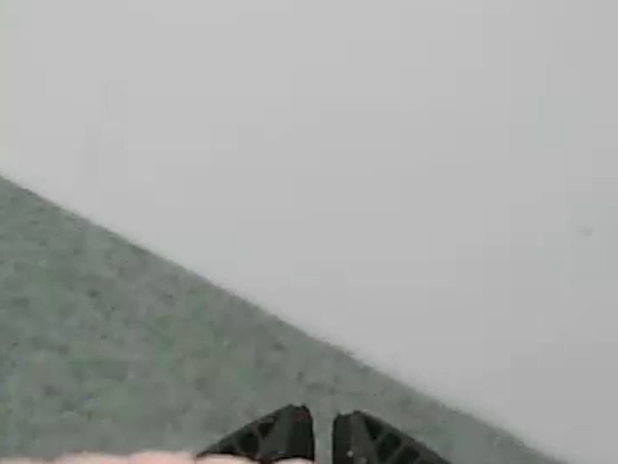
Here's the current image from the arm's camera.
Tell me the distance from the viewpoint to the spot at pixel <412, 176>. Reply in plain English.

The camera is 36.2 centimetres from the spot at pixel <412, 176>.

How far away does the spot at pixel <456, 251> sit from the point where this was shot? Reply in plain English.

About 37.4 centimetres.

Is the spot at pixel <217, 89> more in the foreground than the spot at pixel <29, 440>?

nope

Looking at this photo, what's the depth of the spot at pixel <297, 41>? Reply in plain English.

It's roughly 34.8 centimetres from the lens.

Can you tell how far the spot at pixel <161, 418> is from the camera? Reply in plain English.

That's 33.9 centimetres.

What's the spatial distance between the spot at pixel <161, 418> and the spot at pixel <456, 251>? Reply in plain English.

That's roughly 15.8 centimetres.

